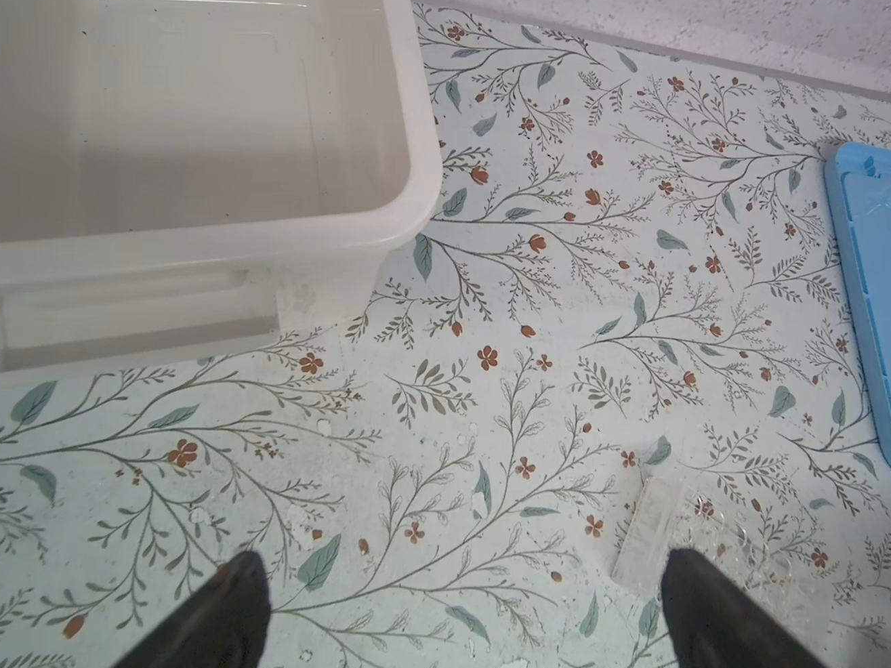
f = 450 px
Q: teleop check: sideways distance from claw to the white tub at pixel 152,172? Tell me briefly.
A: 22.9 cm left.
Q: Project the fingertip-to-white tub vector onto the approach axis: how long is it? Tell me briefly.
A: 28.4 cm from the fingertips.
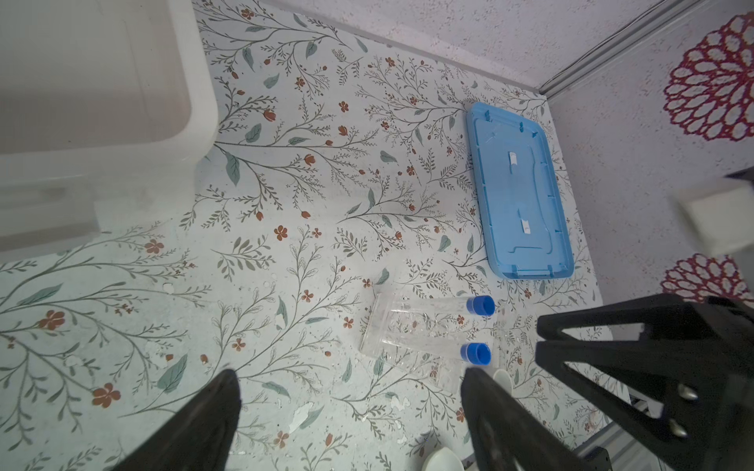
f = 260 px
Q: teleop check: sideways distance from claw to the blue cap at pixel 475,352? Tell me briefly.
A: 9.6 cm right.
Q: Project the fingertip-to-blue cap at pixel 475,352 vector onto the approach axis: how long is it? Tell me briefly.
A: 8.2 cm from the fingertips.
